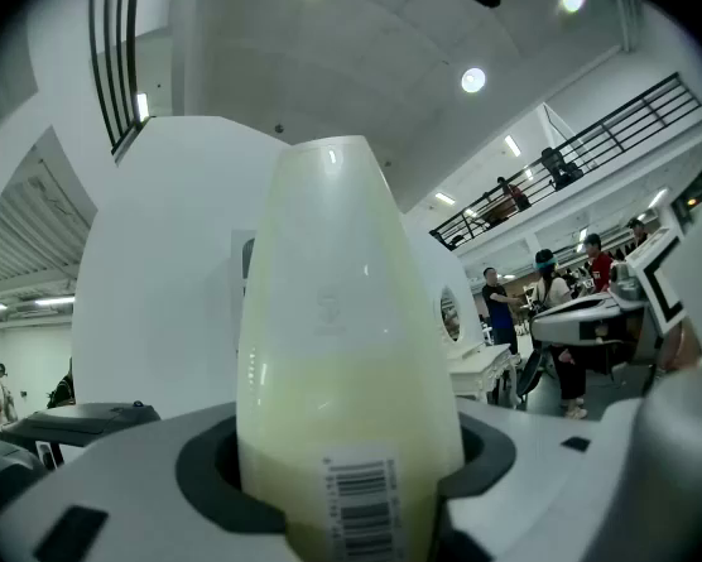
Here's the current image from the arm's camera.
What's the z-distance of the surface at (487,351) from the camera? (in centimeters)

172.5 cm.

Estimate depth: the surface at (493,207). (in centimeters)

392.1 cm.

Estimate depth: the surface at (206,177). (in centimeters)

116.4 cm.

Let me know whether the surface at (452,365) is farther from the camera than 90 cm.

Yes.

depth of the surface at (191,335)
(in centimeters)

65.8 cm.

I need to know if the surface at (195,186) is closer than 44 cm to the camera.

No.

